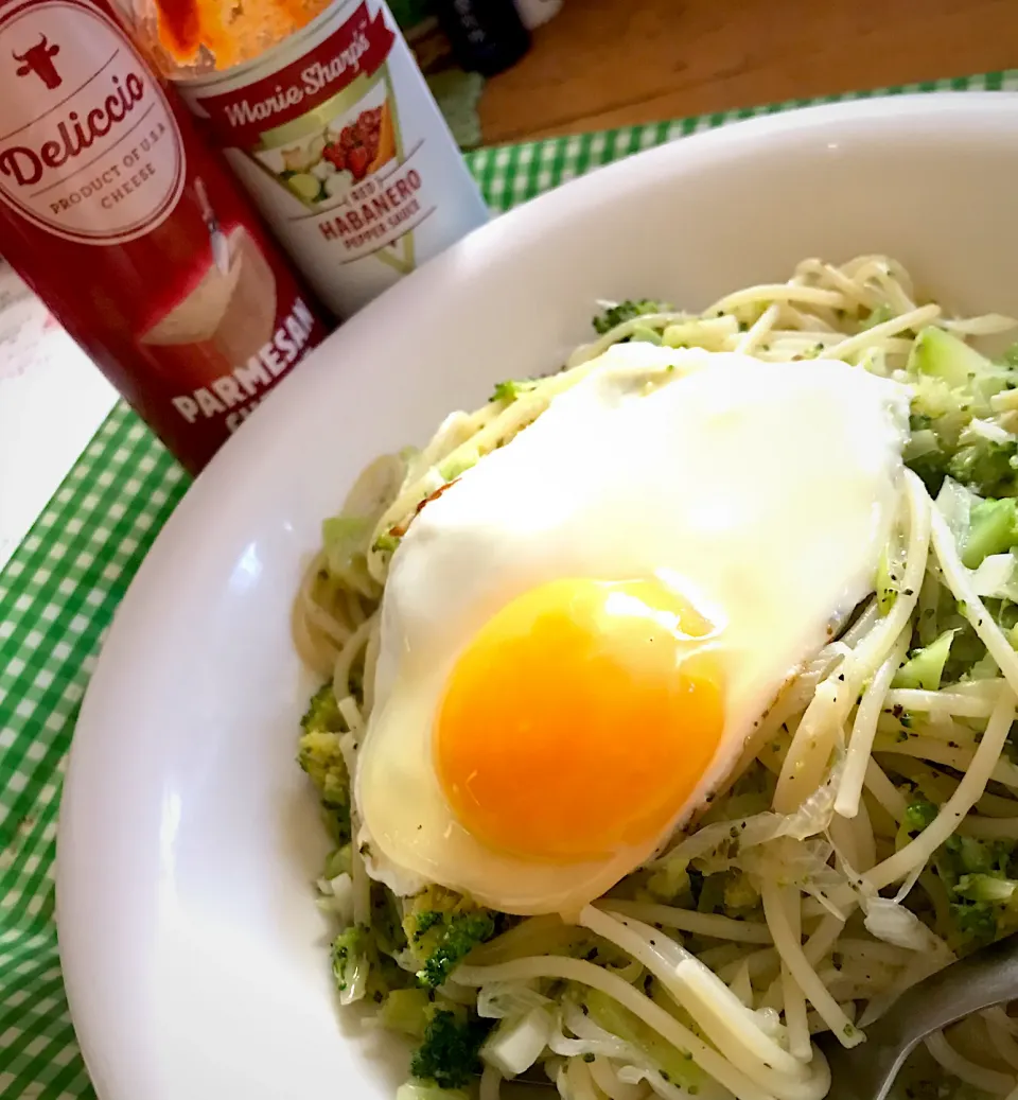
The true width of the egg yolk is 0.04 metres.
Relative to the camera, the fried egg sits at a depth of 0.24 metres.
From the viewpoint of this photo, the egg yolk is 0.23 metres away.
